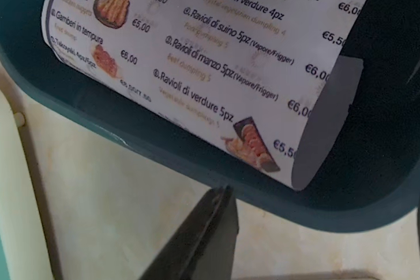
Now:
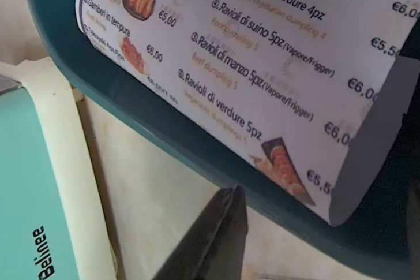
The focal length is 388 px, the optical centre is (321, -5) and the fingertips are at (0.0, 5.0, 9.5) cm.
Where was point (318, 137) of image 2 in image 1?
[282, 113]
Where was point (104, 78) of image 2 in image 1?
[67, 89]
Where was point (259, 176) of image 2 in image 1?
[228, 158]
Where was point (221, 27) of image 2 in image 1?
[193, 30]
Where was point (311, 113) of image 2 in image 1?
[276, 94]
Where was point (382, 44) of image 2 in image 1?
[331, 36]
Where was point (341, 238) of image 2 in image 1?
[301, 203]
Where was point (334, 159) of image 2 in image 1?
[296, 128]
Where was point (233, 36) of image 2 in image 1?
[205, 37]
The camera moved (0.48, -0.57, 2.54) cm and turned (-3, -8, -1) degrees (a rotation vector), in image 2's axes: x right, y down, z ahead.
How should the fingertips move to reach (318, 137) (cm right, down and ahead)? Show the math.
Same point in image 1: (282, 113)
Lens distortion: small
Without the rotation = (282, 113) rotated by (3, 8, 1) degrees = (335, 90)
Parallax in y = 90 - 137 = -47 px
Pixels from centre = 90 - (-5) = 95 px
Depth = (focal length * move down - pixels from centre * move ahead) / parallax = (388 * (-0.57) - 95 * 2.54) / (-47) = (-221.16 - 241.3) / (-47) = -462.46 / (-47) = 9.8 cm
Right of the camera ≈ -0.1 cm
Down from the camera ≈ 3.4 cm
Offset = (right, down, depth) - fingertips = (-0.1, 3.4, 9.8) - (0.0, 5.0, 9.5) = (-0.1, -1.6, 0.3) cm
Between the fingers? maybe
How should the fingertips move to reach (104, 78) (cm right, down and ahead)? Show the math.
Same point in image 1: (67, 89)
Lens distortion: small
Without the rotation = (67, 89) rotated by (3, 8, 1) degrees = (139, 58)
Parallax in x = 139 - 104 = 35 px
Pixels from centre = 139 - 321 = -182 px
Depth = (focal length * move right - pixels from centre * move ahead) / parallax = (388 * 0.48 - (-182) * 2.54) / 35 = (186.24 - (-462.28)) / 35 = 648.52 / 35 = 18.5 cm
Right of the camera ≈ -10.4 cm
Down from the camera ≈ 3.7 cm
Offset = (right, down, depth) - fingertips = (-10.4, 3.7, 18.5) - (0.0, 5.0, 9.5) = (-10.4, -1.3, 9.0) cm
Between the fingers? no
